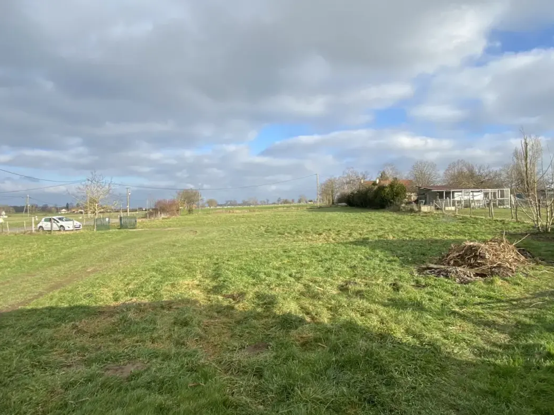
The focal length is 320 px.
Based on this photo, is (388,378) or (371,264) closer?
(388,378)

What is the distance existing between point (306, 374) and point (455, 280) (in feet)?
16.4

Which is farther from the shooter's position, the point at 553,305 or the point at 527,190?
the point at 527,190

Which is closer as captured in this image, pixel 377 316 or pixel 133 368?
pixel 133 368

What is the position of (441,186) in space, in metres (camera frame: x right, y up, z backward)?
(23.33, 2.98, -44.44)

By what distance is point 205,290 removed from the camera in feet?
22.6

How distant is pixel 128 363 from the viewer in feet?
11.6

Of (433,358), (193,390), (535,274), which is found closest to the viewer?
(193,390)

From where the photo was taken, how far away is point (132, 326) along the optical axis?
466cm

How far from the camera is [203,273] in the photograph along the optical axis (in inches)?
337

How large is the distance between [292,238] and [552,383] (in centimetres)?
1380

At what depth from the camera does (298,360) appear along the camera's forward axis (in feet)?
11.0

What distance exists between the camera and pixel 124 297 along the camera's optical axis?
6531 millimetres

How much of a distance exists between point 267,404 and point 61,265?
12.0 m

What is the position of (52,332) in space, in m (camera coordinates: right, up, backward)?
(-3.24, -1.81, -4.60)

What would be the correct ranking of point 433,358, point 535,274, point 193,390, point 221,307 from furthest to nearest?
1. point 535,274
2. point 221,307
3. point 433,358
4. point 193,390

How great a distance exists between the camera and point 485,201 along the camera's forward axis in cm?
3398

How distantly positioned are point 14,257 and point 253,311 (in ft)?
44.5

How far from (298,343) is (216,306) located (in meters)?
2.26

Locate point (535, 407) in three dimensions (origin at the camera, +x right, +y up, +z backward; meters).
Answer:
(2.08, -1.61, -2.52)

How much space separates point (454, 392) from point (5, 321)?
6.82m

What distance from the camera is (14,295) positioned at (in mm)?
7640

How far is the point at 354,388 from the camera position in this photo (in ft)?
9.40
